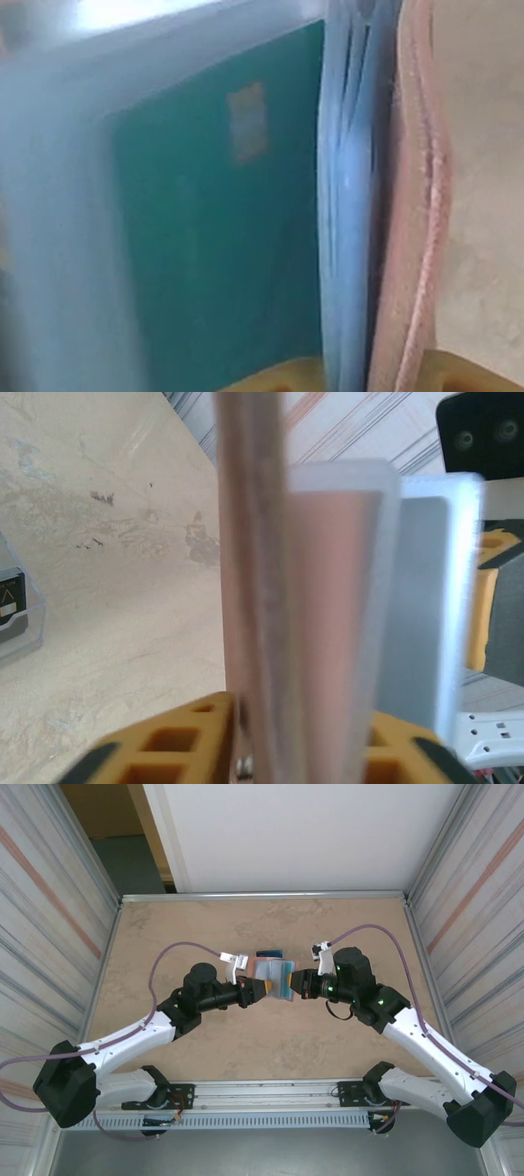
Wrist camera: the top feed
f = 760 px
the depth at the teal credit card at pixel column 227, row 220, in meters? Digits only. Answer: 0.105
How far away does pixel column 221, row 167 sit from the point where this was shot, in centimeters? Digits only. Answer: 10.2
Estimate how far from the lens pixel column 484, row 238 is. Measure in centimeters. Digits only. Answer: 38.5
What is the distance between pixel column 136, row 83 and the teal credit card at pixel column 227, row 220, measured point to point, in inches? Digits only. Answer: 0.9
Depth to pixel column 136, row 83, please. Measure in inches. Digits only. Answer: 3.7
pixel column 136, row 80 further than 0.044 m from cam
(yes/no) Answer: Yes.
